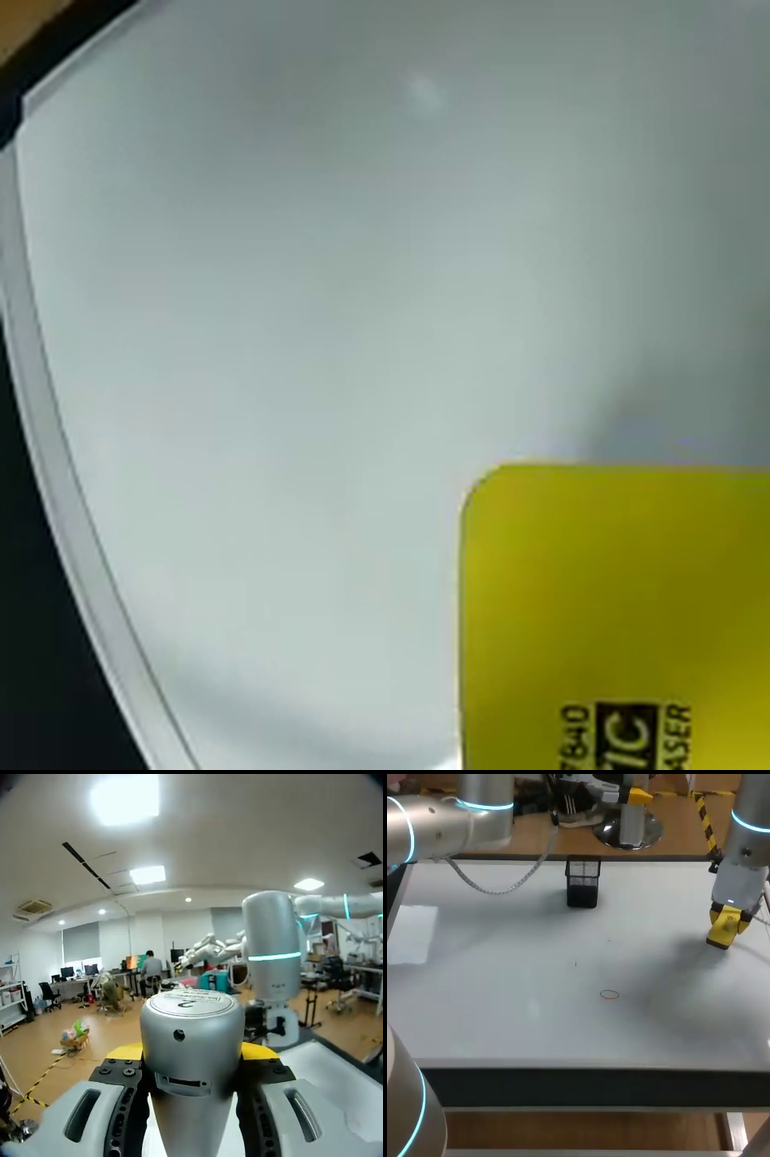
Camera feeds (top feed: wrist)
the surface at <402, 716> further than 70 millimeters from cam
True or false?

True

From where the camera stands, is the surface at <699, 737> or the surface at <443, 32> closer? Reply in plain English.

Pretty sure it's the surface at <699, 737>.

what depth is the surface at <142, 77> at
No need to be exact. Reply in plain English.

I'd say 244 millimeters.

